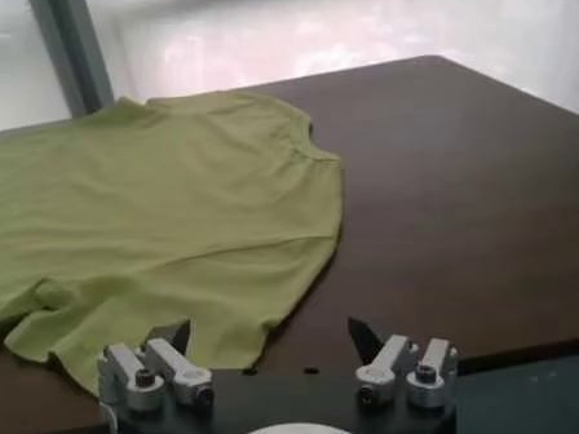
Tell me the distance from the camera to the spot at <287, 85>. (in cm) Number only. 66.1
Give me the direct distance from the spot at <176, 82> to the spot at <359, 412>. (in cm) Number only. 88.1
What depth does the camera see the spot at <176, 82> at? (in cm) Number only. 90.1
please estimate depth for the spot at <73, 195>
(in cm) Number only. 43.1
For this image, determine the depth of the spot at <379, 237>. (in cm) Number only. 33.4
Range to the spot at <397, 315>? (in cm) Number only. 26.6
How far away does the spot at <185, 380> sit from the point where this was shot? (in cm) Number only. 14.3
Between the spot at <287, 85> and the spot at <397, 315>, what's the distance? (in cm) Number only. 47.9
